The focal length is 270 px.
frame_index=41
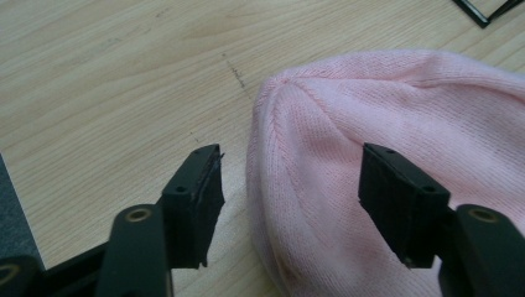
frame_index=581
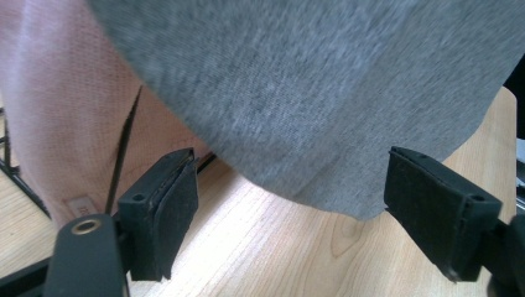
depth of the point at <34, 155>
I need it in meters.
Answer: 0.117m
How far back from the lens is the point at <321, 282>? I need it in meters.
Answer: 0.187m
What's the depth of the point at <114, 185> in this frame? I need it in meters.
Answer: 0.140m
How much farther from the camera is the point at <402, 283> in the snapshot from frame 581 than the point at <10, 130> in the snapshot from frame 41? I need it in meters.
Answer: 0.029m
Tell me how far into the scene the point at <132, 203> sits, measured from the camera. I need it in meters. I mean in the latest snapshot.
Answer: 0.067m
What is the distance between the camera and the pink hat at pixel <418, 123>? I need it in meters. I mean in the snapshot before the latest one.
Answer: 0.147m
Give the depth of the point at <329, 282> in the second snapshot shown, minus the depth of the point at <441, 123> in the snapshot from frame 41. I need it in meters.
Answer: 0.038m
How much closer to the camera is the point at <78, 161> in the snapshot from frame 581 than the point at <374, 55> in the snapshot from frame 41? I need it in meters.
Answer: 0.032m
